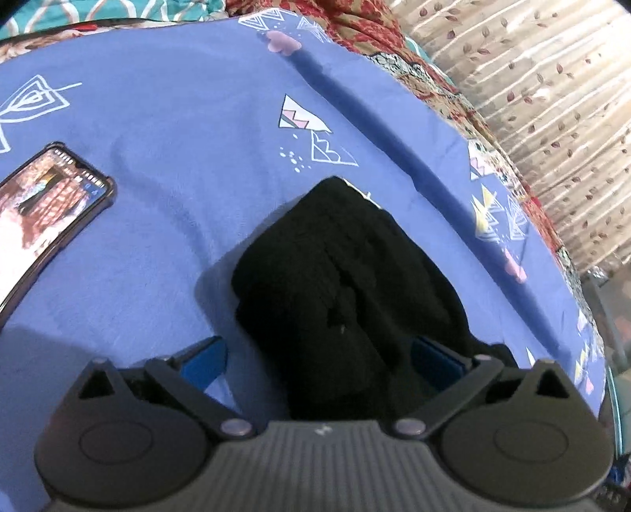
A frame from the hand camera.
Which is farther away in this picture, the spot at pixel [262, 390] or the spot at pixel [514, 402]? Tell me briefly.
It would be the spot at pixel [262, 390].

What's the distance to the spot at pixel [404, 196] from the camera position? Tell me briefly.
It's about 38.6cm away.

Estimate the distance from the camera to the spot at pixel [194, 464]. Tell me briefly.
Estimated at 4.4cm.

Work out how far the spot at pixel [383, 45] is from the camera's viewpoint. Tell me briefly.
Roughly 51.3cm from the viewpoint.

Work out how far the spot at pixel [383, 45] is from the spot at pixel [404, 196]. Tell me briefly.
It's about 42.7cm.

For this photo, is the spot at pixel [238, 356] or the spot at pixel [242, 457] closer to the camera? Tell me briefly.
Pretty sure it's the spot at pixel [242, 457].

